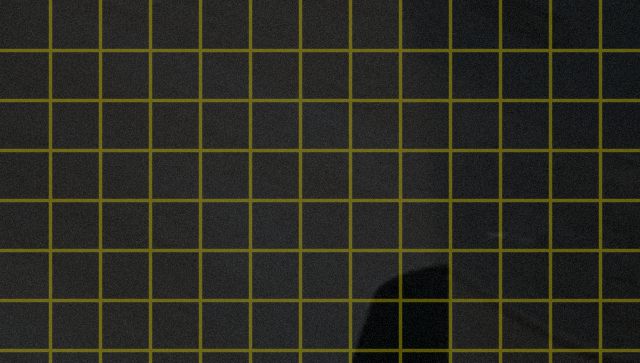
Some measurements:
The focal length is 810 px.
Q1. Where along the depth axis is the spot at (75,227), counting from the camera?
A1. 8.8 inches

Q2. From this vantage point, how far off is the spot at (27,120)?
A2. 10.1 inches

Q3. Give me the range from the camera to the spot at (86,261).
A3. 8.5 inches

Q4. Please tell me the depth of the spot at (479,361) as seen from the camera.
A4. 6.9 inches

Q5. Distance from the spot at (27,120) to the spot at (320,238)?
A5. 4.0 inches

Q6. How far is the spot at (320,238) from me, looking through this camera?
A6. 8.2 inches

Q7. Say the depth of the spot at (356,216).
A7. 8.3 inches

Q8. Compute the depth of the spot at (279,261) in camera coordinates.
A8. 8.1 inches

